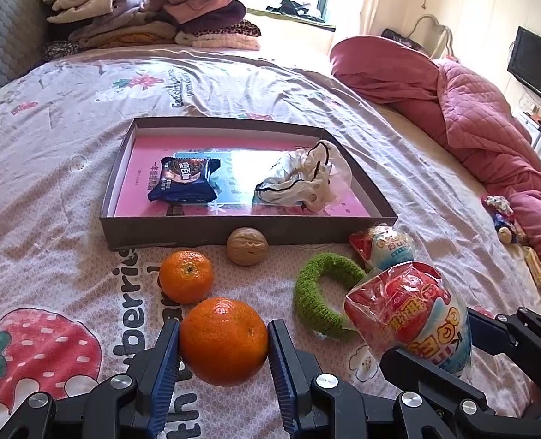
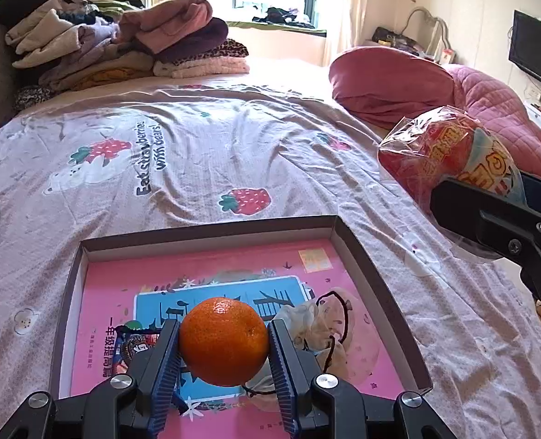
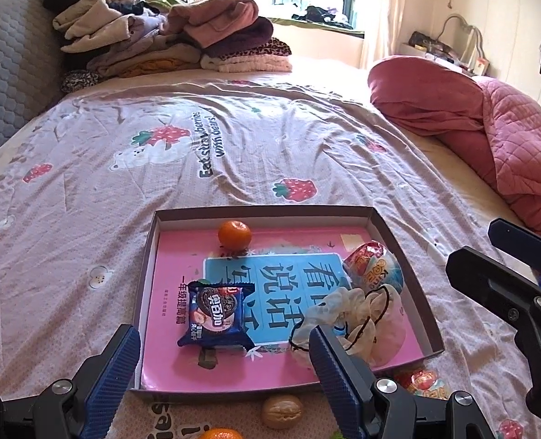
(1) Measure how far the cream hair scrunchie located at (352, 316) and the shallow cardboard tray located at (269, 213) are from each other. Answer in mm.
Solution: 175
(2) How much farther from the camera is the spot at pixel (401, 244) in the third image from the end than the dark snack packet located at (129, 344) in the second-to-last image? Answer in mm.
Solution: 56
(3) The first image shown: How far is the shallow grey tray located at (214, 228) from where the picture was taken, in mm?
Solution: 239
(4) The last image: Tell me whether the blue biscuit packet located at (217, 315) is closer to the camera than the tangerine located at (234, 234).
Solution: Yes
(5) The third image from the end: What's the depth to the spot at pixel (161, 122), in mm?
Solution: 377
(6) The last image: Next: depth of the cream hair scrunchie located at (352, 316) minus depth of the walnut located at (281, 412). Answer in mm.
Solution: 63
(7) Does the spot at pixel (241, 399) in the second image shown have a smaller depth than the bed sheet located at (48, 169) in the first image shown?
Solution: Yes
